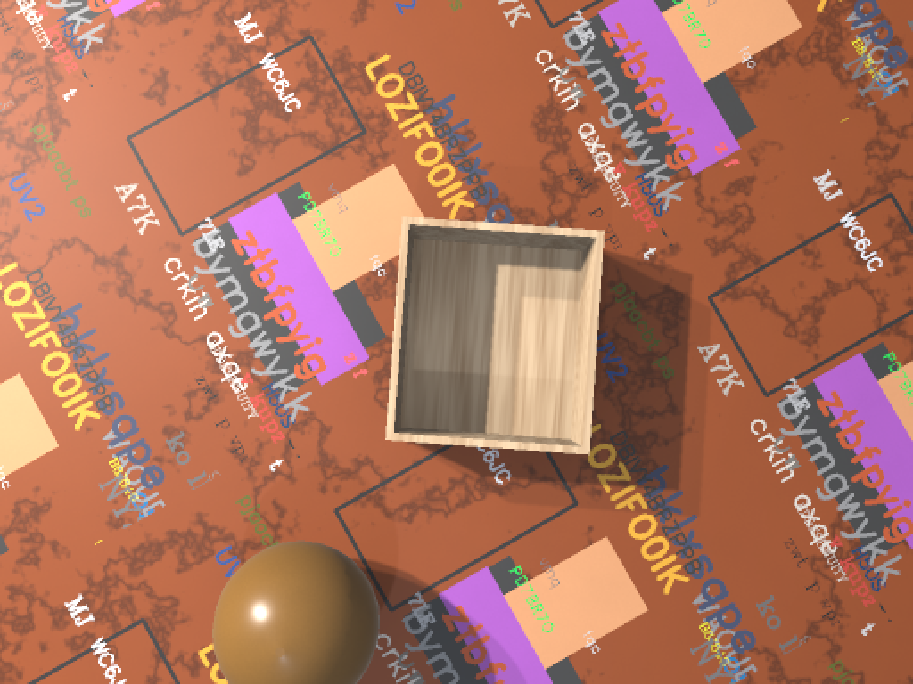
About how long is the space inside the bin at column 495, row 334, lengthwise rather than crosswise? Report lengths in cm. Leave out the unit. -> 7.2
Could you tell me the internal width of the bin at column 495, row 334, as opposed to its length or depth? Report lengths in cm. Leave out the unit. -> 6.5
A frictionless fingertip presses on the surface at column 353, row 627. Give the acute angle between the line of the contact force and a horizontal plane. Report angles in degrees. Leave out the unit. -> 37
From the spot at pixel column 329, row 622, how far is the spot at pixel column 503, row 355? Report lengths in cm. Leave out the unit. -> 11.5
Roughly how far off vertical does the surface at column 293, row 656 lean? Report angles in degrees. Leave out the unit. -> 81
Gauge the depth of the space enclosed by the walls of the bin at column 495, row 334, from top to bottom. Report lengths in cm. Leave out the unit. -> 3.1
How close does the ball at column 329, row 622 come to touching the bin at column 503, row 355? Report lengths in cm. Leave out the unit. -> 4.3
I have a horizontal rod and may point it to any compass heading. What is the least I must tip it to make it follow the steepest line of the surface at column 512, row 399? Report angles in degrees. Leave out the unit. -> 0
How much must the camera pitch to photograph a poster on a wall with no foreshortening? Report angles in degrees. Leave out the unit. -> 88
